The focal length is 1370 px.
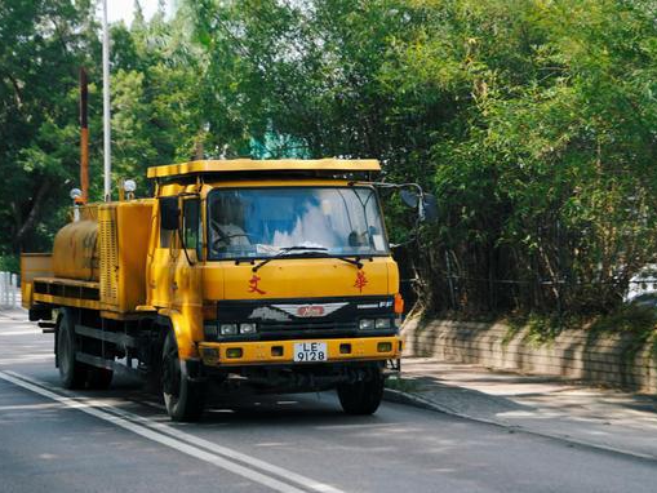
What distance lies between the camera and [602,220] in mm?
17198

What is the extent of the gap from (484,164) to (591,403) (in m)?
3.85

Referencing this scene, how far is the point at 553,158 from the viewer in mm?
16909

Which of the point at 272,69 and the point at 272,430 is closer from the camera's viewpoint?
the point at 272,430

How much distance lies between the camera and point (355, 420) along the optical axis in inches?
559

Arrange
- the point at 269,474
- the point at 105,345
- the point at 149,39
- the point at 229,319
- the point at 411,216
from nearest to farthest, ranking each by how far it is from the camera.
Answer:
the point at 269,474, the point at 229,319, the point at 105,345, the point at 411,216, the point at 149,39

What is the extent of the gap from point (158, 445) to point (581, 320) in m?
7.94

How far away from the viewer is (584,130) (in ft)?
51.8

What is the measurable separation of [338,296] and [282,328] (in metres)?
0.65

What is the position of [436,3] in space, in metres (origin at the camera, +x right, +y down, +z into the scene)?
(1.58, -3.55, 20.02)

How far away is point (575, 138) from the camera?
53.5ft

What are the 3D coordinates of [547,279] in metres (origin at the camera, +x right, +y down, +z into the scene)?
(3.08, 0.46, 19.23)

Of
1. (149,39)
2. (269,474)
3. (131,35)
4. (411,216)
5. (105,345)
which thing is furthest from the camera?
(149,39)

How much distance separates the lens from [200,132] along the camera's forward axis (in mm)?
24948

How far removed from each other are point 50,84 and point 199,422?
43.6m

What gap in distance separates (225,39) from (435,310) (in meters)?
5.61

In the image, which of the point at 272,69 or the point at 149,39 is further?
the point at 149,39

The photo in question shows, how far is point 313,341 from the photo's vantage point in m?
13.2

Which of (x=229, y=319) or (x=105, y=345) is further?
(x=105, y=345)

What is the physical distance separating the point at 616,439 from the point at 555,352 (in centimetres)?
562

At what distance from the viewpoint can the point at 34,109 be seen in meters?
56.1

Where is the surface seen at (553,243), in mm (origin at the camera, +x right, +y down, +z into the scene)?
(3073, -44, 18749)

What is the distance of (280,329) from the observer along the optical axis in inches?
518
